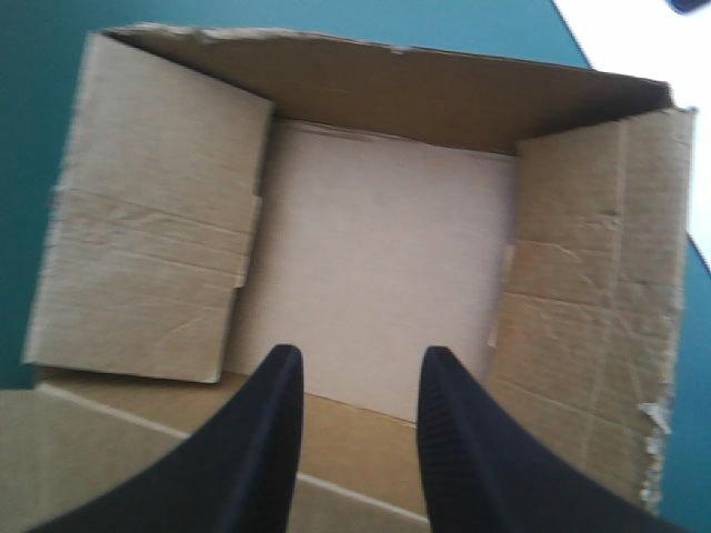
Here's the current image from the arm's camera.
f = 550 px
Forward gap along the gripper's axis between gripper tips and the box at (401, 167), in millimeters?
243
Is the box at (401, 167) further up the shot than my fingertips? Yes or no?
Yes.
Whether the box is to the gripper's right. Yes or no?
Yes.
